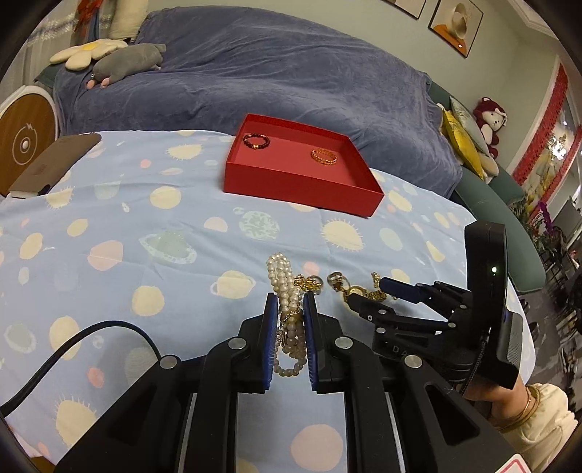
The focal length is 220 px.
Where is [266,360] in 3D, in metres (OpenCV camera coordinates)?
(-0.009, 0.042, 0.074)

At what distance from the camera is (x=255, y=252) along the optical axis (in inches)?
9.95

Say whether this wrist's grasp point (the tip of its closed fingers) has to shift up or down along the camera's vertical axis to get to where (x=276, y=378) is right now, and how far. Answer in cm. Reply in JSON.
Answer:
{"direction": "down", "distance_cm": 8.0}

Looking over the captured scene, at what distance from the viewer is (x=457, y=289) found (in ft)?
0.62

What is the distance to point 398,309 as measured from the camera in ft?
0.84

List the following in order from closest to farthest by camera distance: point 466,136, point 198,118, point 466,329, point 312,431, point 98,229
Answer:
point 466,329 → point 312,431 → point 98,229 → point 198,118 → point 466,136

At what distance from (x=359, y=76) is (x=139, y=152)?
1.29 meters

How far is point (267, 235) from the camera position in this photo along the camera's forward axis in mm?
276

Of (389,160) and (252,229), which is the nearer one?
(252,229)

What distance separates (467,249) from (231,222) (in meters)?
0.25

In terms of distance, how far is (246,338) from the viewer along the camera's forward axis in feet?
0.28

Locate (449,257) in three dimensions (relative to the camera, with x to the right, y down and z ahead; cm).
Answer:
(31.4, 2.6, 37.3)

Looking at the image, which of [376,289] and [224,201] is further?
[224,201]

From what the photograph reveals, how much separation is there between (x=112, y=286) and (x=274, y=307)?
18.3 centimetres

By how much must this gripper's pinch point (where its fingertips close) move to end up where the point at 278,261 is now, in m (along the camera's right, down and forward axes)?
(-0.008, -0.024, 0.008)

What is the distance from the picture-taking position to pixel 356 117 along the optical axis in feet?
2.88

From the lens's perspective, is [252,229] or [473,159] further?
[473,159]

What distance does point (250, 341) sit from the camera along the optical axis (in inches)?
3.28

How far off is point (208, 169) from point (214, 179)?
0.03m

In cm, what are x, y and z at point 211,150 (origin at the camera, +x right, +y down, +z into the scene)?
(-14.9, -17.3, 37.2)

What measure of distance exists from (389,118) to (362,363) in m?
1.29

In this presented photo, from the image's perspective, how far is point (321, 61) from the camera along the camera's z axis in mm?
943

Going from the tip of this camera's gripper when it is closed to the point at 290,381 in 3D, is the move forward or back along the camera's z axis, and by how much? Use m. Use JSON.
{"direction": "forward", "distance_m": 0.040}

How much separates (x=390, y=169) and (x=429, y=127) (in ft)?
2.07

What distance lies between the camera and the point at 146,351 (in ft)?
0.48

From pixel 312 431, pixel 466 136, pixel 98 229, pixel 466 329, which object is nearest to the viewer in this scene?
pixel 466 329

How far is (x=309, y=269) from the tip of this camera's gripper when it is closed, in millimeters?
131
